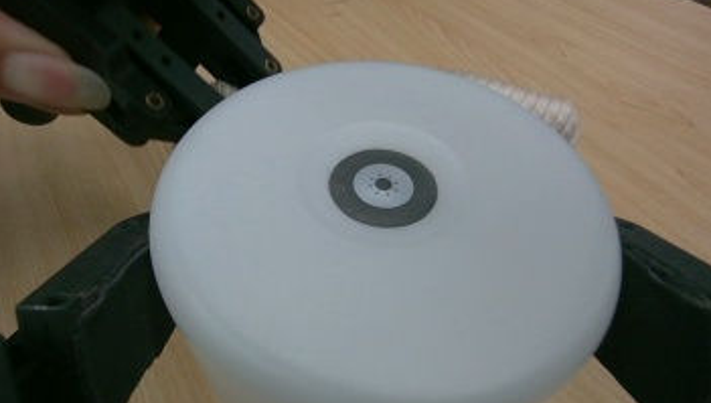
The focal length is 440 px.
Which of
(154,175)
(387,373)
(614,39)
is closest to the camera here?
(387,373)

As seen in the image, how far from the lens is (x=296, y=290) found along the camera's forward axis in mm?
60

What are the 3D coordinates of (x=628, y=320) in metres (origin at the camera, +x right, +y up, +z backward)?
(0.046, -0.020, -0.077)

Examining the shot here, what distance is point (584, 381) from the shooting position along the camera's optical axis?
0.180 metres

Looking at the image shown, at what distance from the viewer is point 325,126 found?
3.18 inches

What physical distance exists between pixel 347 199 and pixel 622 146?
267 mm

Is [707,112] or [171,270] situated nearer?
[171,270]

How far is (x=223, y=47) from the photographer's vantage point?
0.150 m

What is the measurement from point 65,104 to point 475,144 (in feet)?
0.346

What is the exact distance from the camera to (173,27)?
15.2 centimetres

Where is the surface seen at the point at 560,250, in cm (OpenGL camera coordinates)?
(3.1, -0.7, -6.9)

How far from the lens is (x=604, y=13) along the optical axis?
400 millimetres

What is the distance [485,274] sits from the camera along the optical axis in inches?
2.55

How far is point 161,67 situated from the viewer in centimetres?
12.4

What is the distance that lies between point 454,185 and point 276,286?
0.034 meters

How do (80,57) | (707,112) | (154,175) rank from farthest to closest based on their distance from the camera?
(707,112)
(154,175)
(80,57)

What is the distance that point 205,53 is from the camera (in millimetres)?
154

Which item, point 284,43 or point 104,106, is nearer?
point 104,106

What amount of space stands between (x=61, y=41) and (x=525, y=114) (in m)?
0.115

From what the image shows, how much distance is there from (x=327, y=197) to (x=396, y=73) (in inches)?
1.39

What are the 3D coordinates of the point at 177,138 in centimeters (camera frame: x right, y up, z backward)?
(-5.4, 1.9, -13.1)

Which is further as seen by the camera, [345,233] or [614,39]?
[614,39]

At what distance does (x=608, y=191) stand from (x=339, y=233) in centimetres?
23.4
